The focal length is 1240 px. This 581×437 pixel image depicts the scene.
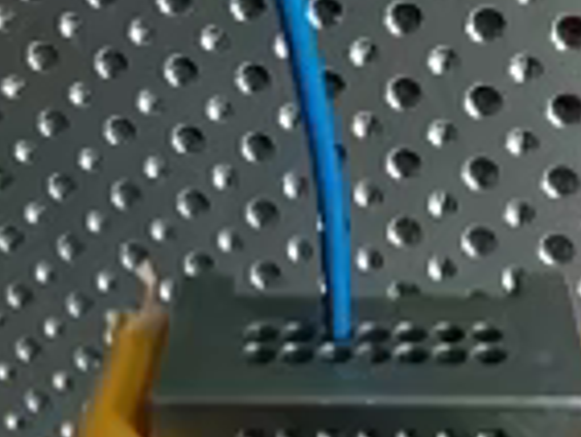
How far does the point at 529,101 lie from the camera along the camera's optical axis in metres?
0.298

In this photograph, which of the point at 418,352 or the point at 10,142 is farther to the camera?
the point at 10,142

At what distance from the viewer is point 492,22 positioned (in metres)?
0.294

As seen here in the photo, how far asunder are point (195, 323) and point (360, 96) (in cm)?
19.4

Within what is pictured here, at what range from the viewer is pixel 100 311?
375mm

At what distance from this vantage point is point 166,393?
0.374 ft

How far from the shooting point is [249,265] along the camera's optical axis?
13.76 inches

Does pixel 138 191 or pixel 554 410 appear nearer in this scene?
pixel 554 410

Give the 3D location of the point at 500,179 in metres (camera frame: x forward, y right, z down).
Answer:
(0.310, 0.053, -0.010)

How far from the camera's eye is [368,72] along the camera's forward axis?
1.009 feet

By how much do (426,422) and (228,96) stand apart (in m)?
0.220

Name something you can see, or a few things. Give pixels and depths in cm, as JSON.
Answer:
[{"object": "grey connector", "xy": [372, 377], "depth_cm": 11.4}]

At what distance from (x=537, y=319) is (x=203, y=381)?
0.033 metres

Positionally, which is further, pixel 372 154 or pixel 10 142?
pixel 10 142

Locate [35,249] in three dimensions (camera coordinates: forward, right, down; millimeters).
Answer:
(372, -75, 9)

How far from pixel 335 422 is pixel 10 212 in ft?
0.886

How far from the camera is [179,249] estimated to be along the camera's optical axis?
1.164 feet

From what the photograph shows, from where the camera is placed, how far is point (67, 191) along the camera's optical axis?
35.9 centimetres
